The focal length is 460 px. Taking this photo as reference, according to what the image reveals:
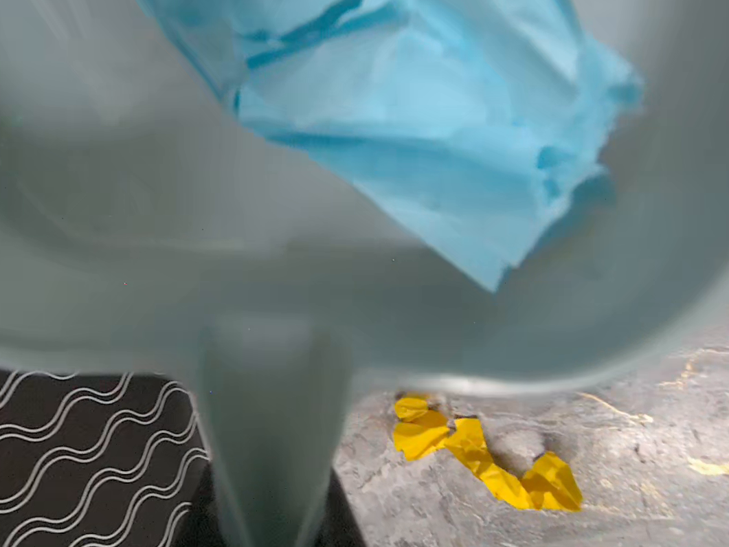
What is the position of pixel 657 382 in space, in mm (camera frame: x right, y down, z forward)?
(180, 61, 343)

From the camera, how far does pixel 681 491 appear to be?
0.352m

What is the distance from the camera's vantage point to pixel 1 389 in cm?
38.4

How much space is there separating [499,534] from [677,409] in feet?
0.510

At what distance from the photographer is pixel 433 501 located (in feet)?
1.384

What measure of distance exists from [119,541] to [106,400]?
0.132 meters

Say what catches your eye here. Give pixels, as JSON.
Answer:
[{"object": "dustpan", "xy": [55, 163]}]

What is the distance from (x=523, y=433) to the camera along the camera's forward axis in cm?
38.1

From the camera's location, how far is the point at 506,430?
15.19 inches

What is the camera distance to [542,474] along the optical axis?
37.6 centimetres

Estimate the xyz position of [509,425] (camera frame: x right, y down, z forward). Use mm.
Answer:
(102, 103, 384)

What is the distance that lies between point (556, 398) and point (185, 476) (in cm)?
42.2

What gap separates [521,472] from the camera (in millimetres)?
387

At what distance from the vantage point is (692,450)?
344 millimetres

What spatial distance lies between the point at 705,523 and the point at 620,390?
0.278 ft
